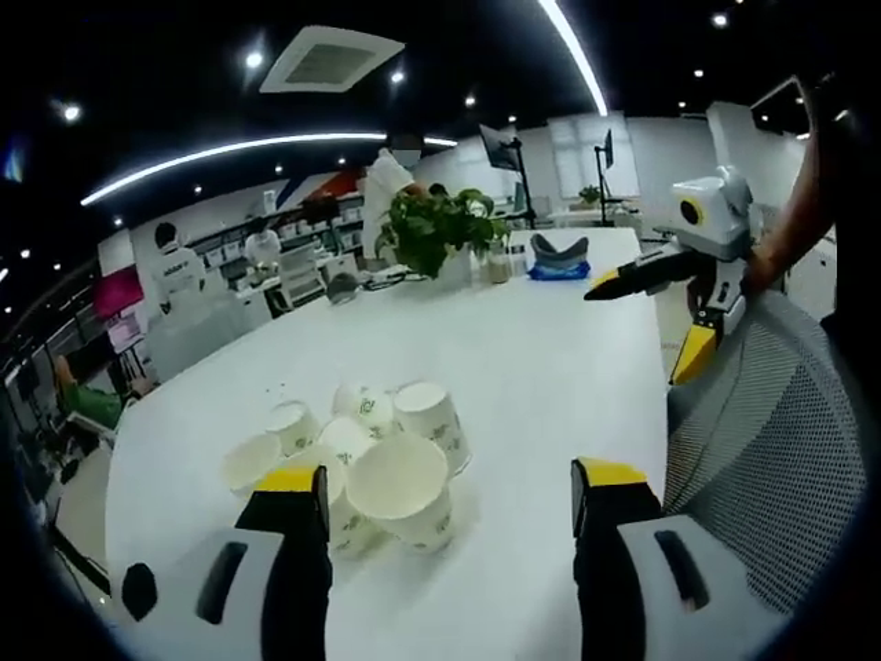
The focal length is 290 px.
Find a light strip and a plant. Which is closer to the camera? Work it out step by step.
Light strip: at (325, 137), depth: about 333.2 cm
Plant: at (430, 227), depth: about 73.2 cm
Depths: 73.2 < 333.2
Answer: plant
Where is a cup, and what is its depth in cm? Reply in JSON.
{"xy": [399, 478], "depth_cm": 18.0}
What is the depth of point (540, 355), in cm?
43.6
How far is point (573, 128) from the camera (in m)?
4.175
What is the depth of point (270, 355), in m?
0.666
